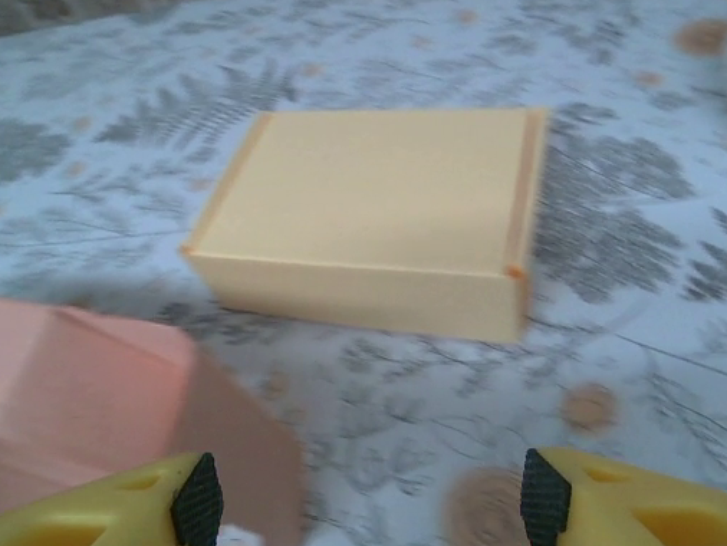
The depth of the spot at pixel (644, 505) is 70 mm.
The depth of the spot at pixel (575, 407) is 213 mm.
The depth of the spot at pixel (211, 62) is 440 mm.
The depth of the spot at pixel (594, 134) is 298 mm.
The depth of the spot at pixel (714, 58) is 314 mm.
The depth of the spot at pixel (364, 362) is 245 mm.
